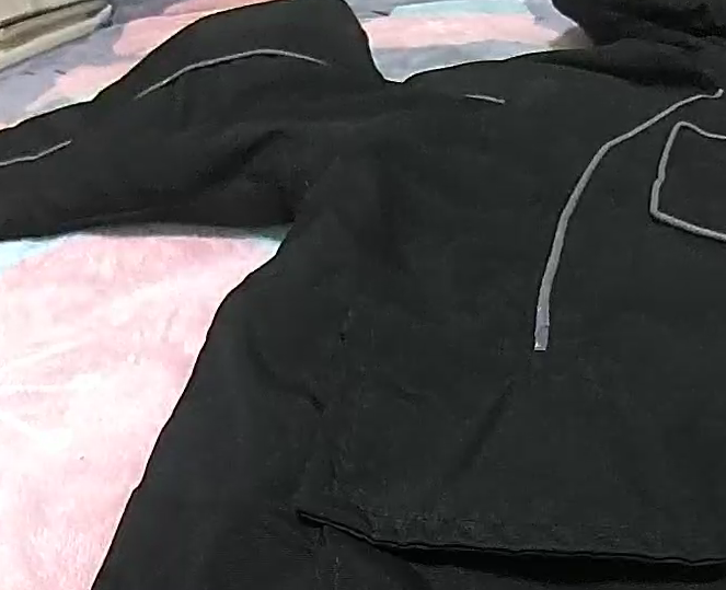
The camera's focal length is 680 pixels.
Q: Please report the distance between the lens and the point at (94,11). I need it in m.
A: Looks like 1.038 m.
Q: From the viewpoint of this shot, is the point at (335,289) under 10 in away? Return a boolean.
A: True
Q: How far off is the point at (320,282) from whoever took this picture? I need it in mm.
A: Close to 193 mm.
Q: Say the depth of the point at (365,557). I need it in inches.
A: Its depth is about 4.9 in.
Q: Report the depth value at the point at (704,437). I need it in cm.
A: 13.7 cm or so.
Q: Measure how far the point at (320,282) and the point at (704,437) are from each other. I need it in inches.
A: Close to 4.3 in.
